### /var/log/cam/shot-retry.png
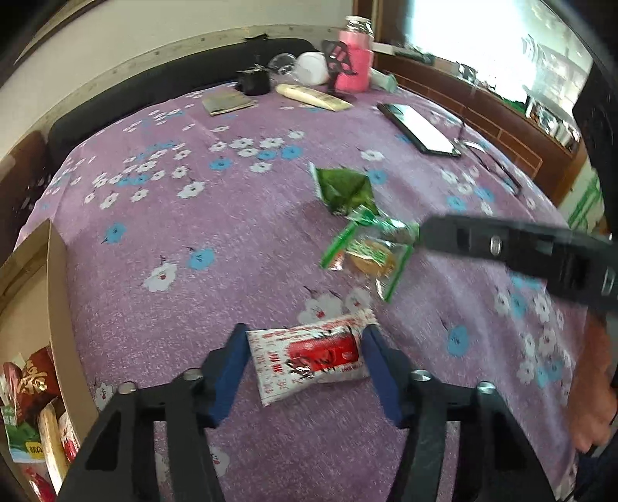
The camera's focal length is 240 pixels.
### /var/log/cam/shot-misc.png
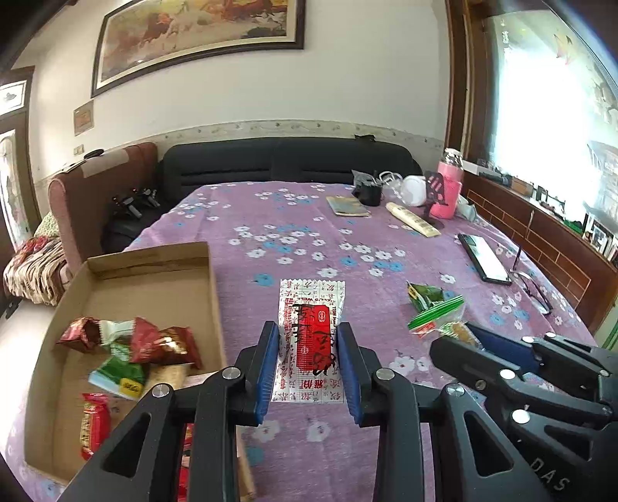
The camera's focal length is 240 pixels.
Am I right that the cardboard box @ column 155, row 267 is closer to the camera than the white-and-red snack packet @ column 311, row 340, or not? Nope
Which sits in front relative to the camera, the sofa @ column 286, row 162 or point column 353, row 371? point column 353, row 371
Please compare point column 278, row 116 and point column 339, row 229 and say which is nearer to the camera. point column 339, row 229
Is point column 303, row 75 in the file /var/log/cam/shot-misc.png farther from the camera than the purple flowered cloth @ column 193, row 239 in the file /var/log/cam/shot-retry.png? Yep
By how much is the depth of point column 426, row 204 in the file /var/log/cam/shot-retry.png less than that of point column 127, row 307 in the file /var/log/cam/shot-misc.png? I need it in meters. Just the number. 0.036
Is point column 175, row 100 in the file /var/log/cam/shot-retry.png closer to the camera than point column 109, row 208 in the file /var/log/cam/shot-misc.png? Yep
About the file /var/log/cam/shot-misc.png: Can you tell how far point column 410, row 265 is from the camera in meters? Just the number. 0.347
